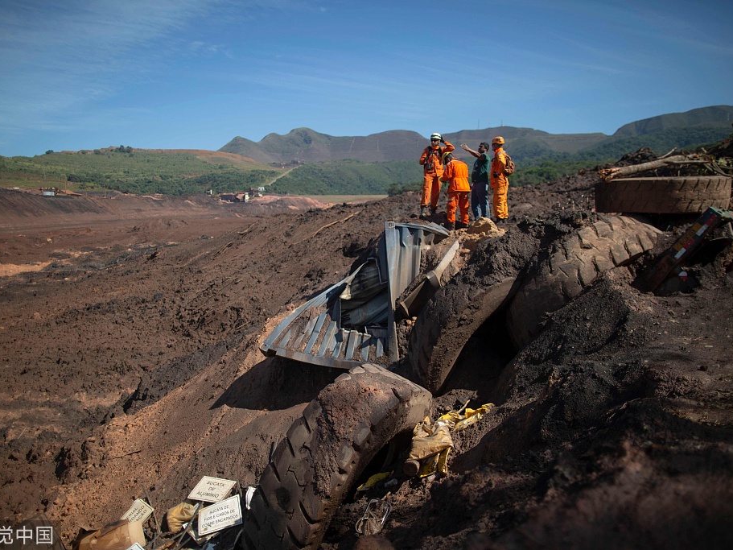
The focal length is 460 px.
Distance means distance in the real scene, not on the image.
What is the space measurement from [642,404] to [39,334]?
1083 cm

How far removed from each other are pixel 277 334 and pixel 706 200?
16.2 feet

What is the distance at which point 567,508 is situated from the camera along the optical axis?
1.62 m

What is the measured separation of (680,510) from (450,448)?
6.32ft

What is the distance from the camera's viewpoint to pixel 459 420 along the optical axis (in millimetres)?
3655

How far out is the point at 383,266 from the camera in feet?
20.3

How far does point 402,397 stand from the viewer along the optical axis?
11.1 feet

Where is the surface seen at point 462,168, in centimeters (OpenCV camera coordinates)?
(170, -189, 825)

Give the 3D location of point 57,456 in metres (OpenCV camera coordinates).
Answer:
(-3.76, 2.20, 5.52)

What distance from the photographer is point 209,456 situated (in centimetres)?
489

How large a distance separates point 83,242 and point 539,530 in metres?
23.7

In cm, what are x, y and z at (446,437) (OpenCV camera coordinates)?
(57, 117, 333)

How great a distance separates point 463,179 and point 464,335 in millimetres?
4534

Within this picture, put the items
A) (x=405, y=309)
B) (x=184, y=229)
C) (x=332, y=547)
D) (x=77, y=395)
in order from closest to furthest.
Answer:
(x=332, y=547) → (x=405, y=309) → (x=77, y=395) → (x=184, y=229)

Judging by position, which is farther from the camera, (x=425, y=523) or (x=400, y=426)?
(x=400, y=426)

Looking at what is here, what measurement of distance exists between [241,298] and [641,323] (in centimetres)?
790

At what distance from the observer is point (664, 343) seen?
3381 mm

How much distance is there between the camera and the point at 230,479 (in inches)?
179

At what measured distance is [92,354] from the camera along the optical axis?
8.34 meters

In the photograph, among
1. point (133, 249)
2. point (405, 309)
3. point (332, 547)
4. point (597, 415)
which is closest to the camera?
point (597, 415)

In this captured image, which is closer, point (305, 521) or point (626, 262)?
point (305, 521)

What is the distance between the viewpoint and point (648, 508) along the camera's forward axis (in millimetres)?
1495

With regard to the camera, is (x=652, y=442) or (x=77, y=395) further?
(x=77, y=395)
